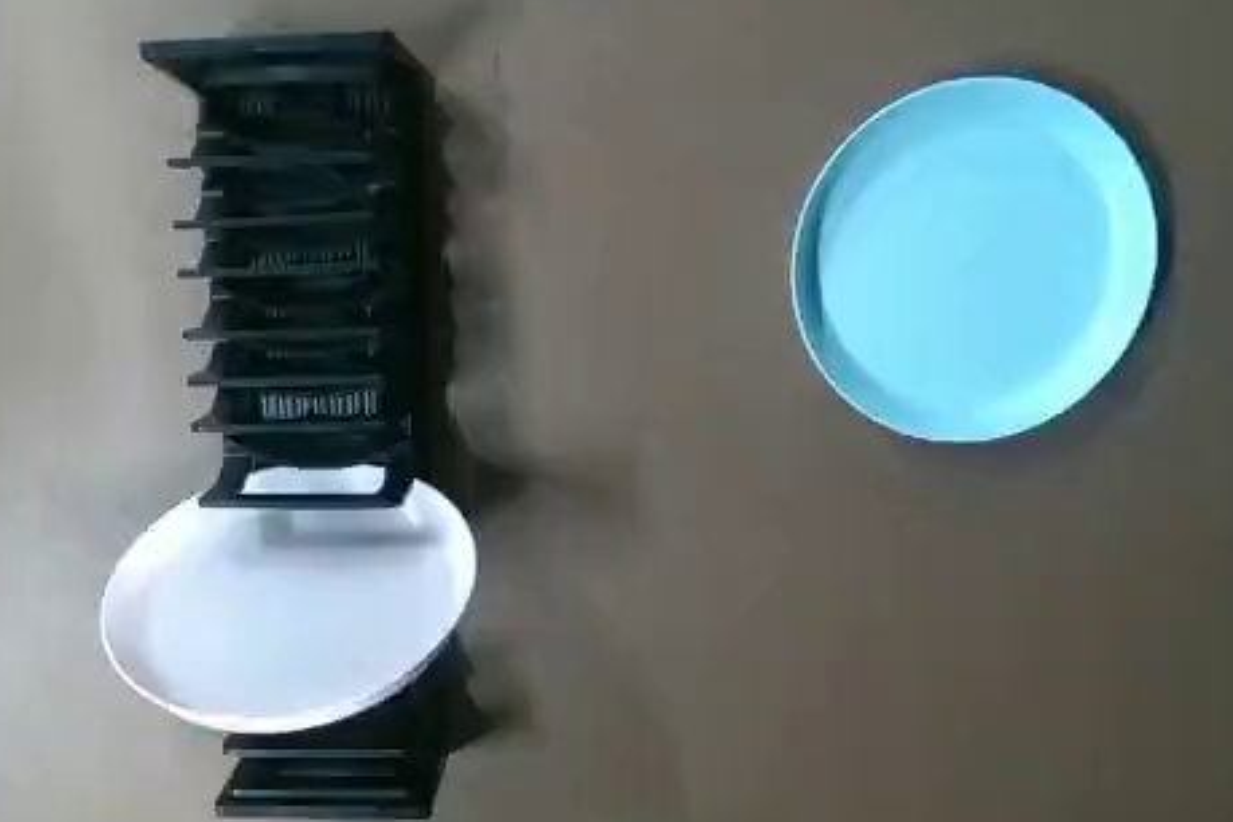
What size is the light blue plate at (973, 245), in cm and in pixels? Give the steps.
Actual size ≈ 18.5 cm
Opposite edges: (840, 394), (1107, 126)
Size in the image = √((1107 - 840)² + (394 - 126)²) = 378 px
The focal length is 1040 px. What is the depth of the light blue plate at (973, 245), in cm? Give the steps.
Depth = focal length × actual size / size in the image = 1040 × 18.5 / 378 = 50.9 cm
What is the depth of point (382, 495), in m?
0.54
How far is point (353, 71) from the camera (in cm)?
50.1
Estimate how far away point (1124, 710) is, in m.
0.60
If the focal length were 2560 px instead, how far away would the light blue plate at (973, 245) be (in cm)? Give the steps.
Depth = focal length × actual size / size in the image = 2560 × 18.5 / 378 = 125.3 cm
